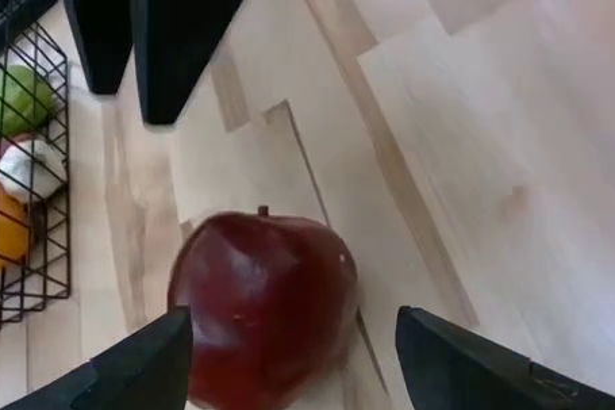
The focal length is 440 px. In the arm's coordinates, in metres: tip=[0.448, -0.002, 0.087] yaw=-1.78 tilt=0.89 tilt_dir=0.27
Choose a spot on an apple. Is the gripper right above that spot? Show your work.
Apple: at (264, 314)
Spot straight below the gripper: (390, 369)
Gap right in the image ≈ -0.023 m
Gap up in the image ≈ 0.011 m
Image right, in the arm's axes = (cos(yaw), sin(yaw)) = (cos(-1.78), sin(-1.78)) = (-0.208, -0.978)
Image up, in the arm's axes = (-sin(yaw), cos(yaw)) = (0.978, -0.208)
Move = gap right × image right + gap up × image up = -0.023 × (-0.208, -0.978) + 0.011 × (0.978, -0.208) = (0.016, 0.020) m
New position = tip + move = (0.448, -0.002) + (0.016, 0.020) = (0.464, 0.018) m
Length of the move = √(0.016² + 0.020²) = 0.026 m
Lined up (within 0.02 m)? 0.026 ≥ 0.02, so no
